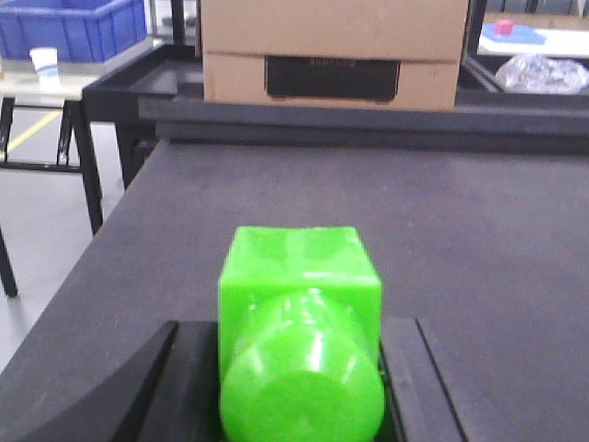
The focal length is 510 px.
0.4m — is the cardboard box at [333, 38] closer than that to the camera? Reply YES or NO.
NO
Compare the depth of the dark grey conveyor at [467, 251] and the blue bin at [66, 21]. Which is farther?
blue bin
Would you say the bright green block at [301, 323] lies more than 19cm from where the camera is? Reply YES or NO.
NO
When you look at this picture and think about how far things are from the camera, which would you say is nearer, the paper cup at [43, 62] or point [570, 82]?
paper cup at [43, 62]
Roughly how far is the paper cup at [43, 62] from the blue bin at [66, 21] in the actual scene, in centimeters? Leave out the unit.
13.6
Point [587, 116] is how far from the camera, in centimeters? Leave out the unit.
92.7
